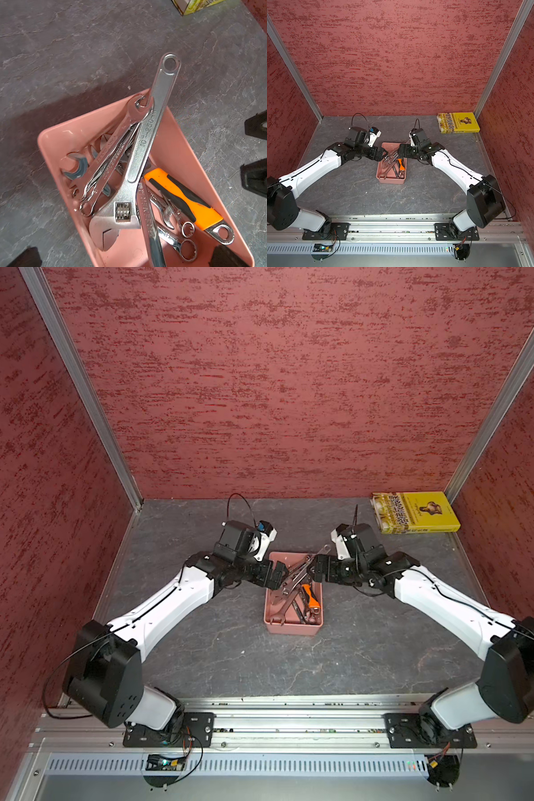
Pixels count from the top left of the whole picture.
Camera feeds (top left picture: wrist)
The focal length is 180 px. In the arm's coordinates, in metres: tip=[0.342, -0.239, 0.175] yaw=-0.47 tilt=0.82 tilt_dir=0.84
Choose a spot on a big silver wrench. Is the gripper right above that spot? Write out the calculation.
Big silver wrench: pixel (138, 165)
Where the gripper would land: (96, 232)
Gap right in the picture: about 0.044 m
Gap up in the picture: about 0.074 m
Picture right, in the arm's axes = (cos(yaw), sin(yaw)) = (cos(-0.47), sin(-0.47)) = (0.892, -0.453)
Picture up, in the arm's axes = (-sin(yaw), cos(yaw)) = (0.453, 0.892)
Move = gap right * picture right + gap up * picture up = 0.044 * (0.892, -0.453) + 0.074 * (0.453, 0.892) = (0.073, 0.046) m
Target = tip + move = (0.342, -0.239) + (0.073, 0.046) = (0.415, -0.193) m
Length of the move = sqrt(0.073^2 + 0.046^2) = 0.086 m
Lined up (within 0.02 m)? 0.086 >= 0.02, so no
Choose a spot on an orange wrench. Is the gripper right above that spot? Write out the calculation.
Orange wrench: pixel (185, 199)
Where the gripper would land: (96, 232)
Gap right in the picture: about 0.103 m
Gap up in the picture: about 0.036 m
Picture right, in the arm's axes = (cos(yaw), sin(yaw)) = (cos(-0.47), sin(-0.47)) = (0.892, -0.453)
Picture up, in the arm's axes = (-sin(yaw), cos(yaw)) = (0.453, 0.892)
Move = gap right * picture right + gap up * picture up = 0.103 * (0.892, -0.453) + 0.036 * (0.453, 0.892) = (0.108, -0.015) m
Target = tip + move = (0.342, -0.239) + (0.108, -0.015) = (0.450, -0.254) m
Length of the move = sqrt(0.108^2 + (-0.015)^2) = 0.109 m
Lined up (within 0.02 m)? 0.109 >= 0.02, so no
